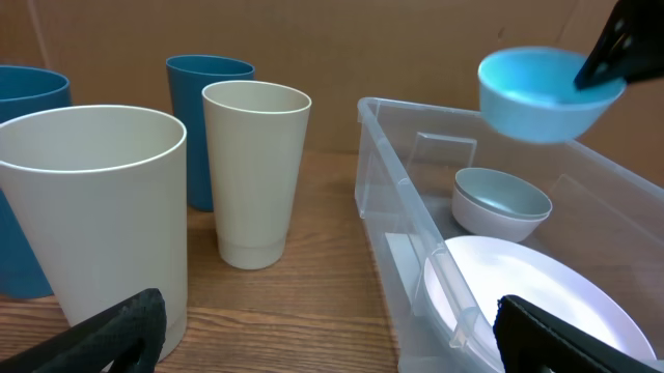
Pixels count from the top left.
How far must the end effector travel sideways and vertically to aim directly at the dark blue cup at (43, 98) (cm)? Left: 18.5 centimeters, up: 2.9 centimeters
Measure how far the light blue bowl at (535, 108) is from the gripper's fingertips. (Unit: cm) 28.2 centimeters
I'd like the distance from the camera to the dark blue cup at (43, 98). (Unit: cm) 21.3 centimeters
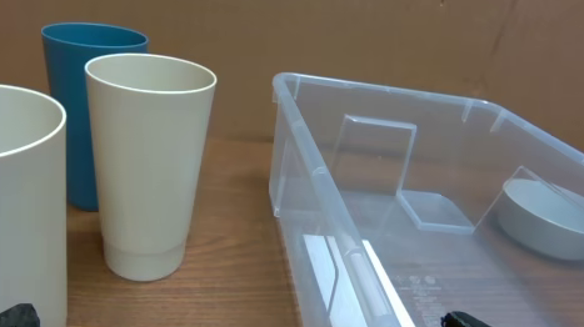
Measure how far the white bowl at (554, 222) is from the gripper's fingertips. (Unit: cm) 42.0 centimeters
